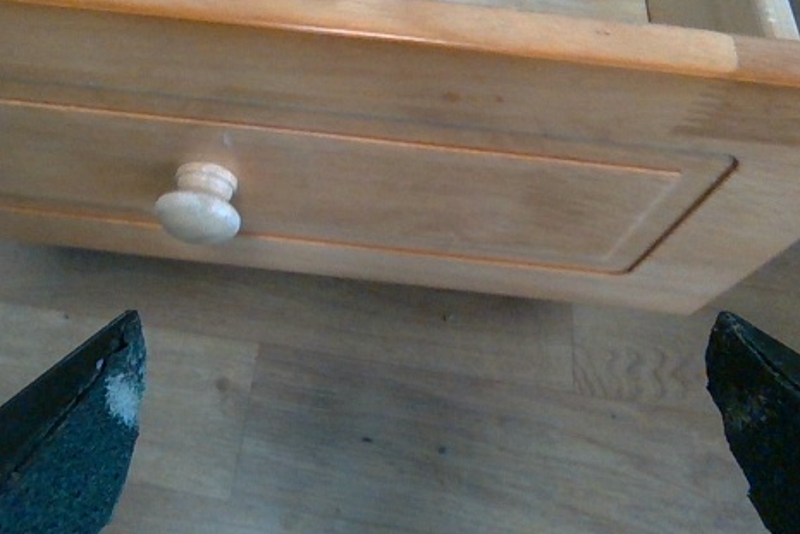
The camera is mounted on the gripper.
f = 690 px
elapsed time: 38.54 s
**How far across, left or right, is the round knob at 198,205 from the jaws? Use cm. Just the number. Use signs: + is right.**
-5.3

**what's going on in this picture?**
a gripper with two dark, worn fingers is open in front of a wooden drawer with a round knob, above a wood-look floor.

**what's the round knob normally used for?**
pulling the drawer open

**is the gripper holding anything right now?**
no, nothing

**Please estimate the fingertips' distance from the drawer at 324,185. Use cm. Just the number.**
10.6

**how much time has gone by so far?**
38.54 seconds have gone by.

